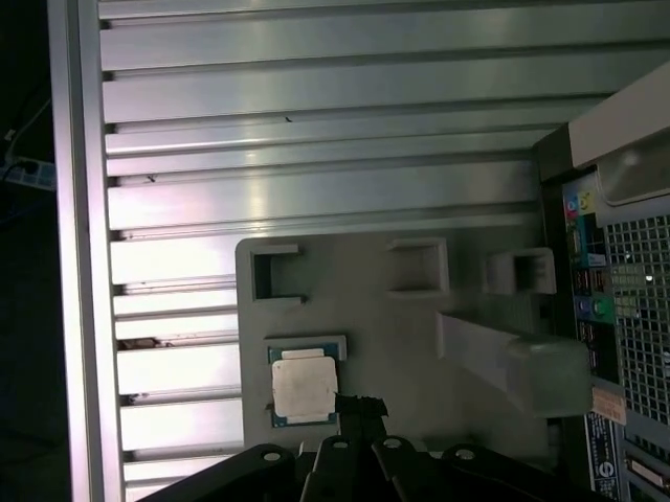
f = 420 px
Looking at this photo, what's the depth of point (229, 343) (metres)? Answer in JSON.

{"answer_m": 0.30}

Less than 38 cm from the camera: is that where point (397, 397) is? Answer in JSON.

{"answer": true}

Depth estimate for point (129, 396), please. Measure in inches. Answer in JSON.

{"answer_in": 12}

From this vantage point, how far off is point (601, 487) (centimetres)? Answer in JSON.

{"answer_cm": 29}

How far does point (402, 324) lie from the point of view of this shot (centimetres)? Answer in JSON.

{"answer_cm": 30}

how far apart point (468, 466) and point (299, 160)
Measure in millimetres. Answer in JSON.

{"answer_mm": 245}

